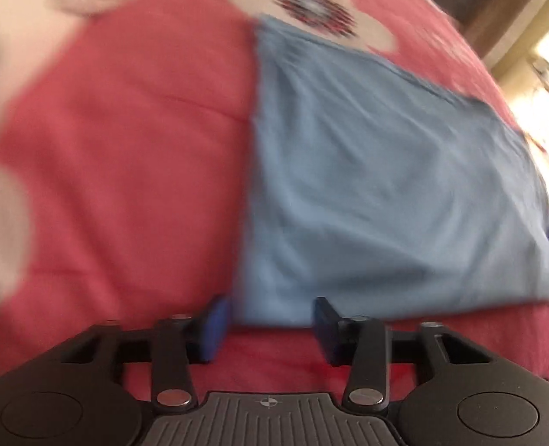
<question>I'd like the distance from the camera to the blanket at 130,159.</question>
<answer>Around 179 mm</answer>
<question>Which one is less deep in the scene, point 260,99 or point 199,165?</question>
<answer>Point 199,165</answer>
<question>Work out which of the garment at 390,185 and point 57,215 is closer to the camera.</question>
<answer>Point 57,215</answer>
